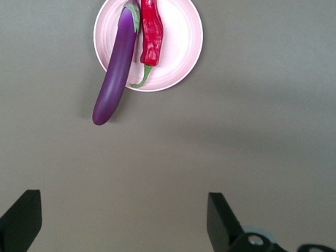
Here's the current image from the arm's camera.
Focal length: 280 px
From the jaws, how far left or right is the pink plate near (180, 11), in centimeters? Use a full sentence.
To be in line with the pink plate near (180, 11), the fingertips should slide 7.8 centimeters right.
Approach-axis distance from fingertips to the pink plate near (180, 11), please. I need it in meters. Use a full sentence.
The along-axis distance from the fingertips to the pink plate near (180, 11) works out to 0.374 meters.
